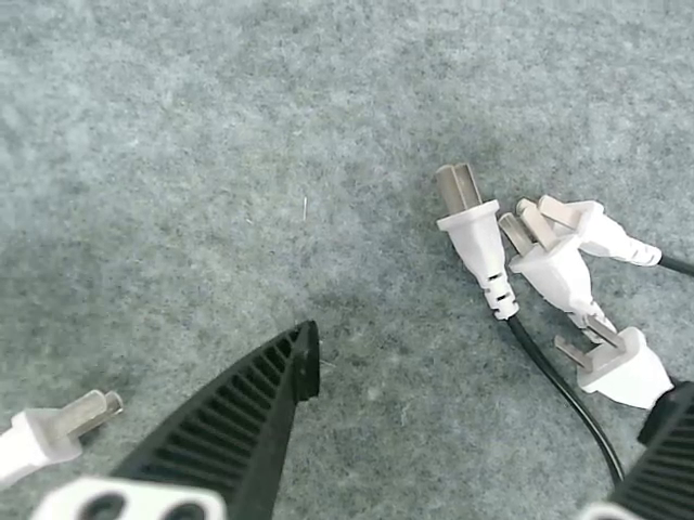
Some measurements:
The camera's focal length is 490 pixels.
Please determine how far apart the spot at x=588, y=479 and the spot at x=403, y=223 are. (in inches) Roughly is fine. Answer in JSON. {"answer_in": 4}
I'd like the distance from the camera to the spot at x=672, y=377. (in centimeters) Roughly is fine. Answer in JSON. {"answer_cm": 17}
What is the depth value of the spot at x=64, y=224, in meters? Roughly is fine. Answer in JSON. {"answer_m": 0.15}
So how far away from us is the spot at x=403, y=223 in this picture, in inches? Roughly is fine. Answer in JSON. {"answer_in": 7}
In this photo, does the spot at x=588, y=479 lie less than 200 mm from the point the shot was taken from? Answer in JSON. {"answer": true}
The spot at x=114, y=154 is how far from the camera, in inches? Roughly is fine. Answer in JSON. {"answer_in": 6}
